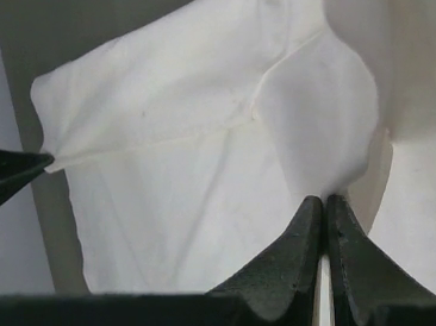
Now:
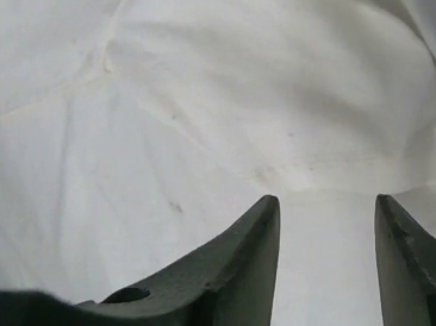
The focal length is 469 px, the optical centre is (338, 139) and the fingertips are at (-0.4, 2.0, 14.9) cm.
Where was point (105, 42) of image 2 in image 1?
[254, 94]
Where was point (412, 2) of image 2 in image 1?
out of view
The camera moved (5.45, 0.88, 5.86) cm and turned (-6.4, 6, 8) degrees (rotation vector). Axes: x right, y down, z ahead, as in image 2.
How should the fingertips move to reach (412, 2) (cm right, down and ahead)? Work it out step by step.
Match in image 1: out of view, so can't triangulate
Depth ≈ 18.4 cm
Right of the camera = (x - centre x) × depth / focal length = (412 - 338) × 18.4 / 469 = 2.9 cm
Down from the camera = (y - centre y) × depth / focal length = (2 - 139) × 18.4 / 469 = -5.4 cm
From the fingertips = (right, down, depth) - fingertips = (2.9, -5.4, 18.4) - (-0.4, 2.0, 14.9) = (3.3, -7.4, 3.5) cm
Between the fingers? no
